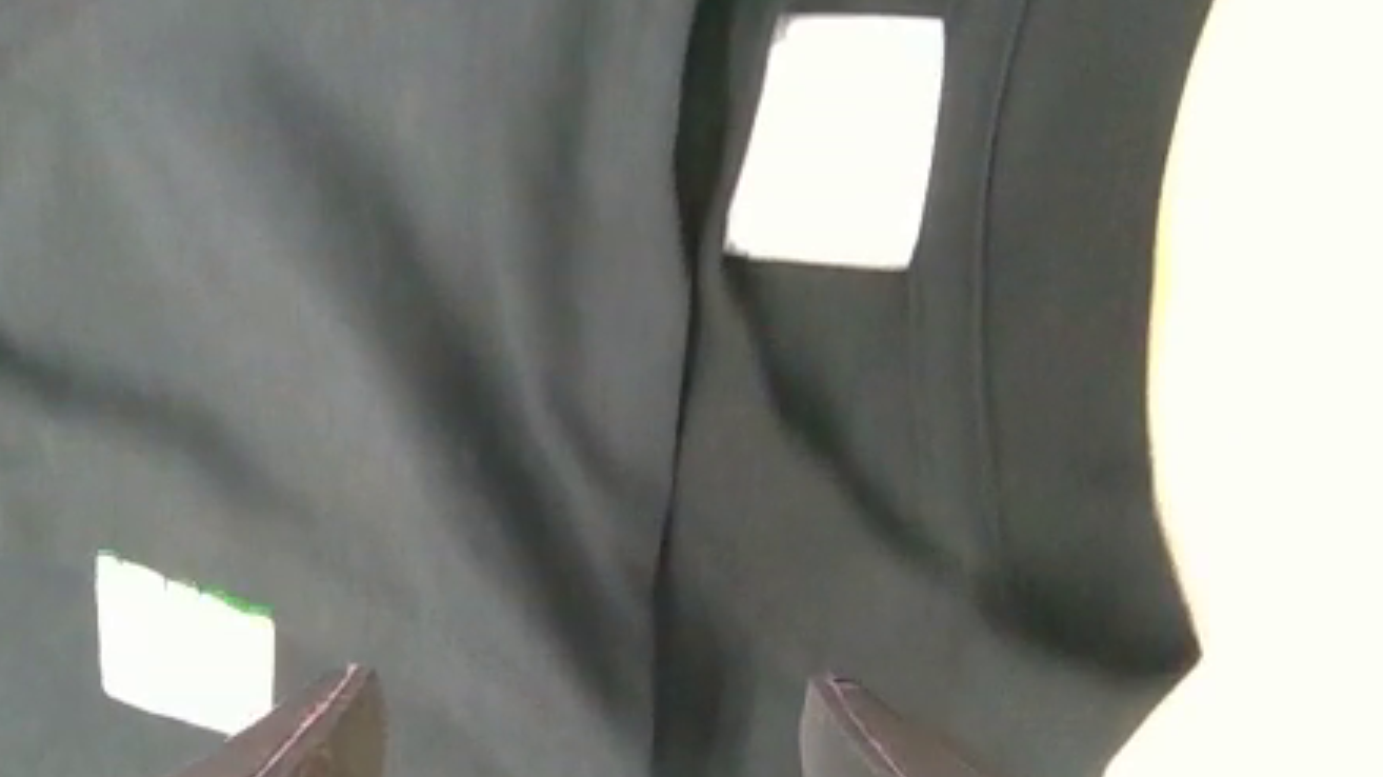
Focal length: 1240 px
Suppose the black cloth at <206, 187> gets flicked horizontally so it leaves the picture as soon as possible. Does it go right or left? Answer in JSON.

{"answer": "left"}

Assuming x increases rightward, does the black cloth at <206, 187> have a larger x-coordinate than the image's centre pixel? Answer in JSON.

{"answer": "no"}

